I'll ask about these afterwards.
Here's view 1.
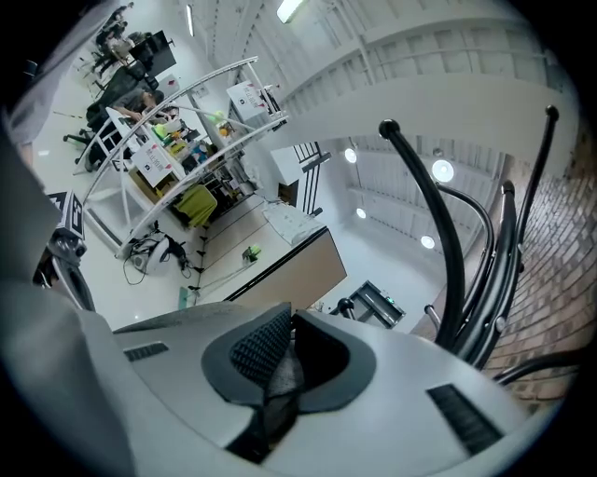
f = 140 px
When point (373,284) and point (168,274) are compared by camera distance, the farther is point (373,284).
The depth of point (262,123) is 103 centimeters.
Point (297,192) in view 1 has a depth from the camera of 424 centimeters.
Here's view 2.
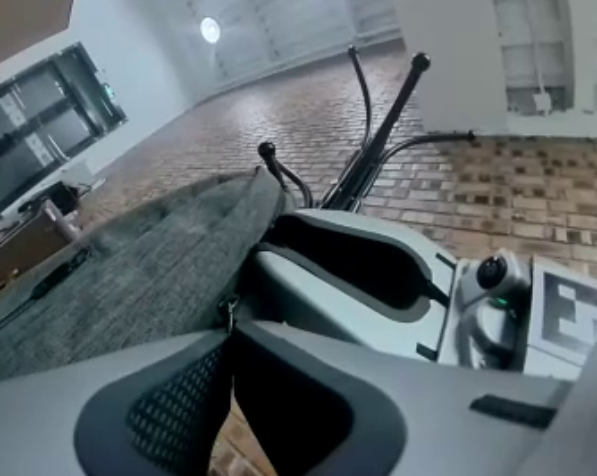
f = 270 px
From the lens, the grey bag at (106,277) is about 11 centimeters away.
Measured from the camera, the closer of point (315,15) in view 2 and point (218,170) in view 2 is point (218,170) in view 2.
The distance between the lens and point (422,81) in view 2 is 111 centimeters.
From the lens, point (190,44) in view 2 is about 443 centimeters away.
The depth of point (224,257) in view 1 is 189 centimeters.
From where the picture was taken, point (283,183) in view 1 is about 377 centimeters away.
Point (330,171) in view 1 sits 495 centimeters from the camera.
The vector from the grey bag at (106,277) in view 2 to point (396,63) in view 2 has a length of 297 centimeters.
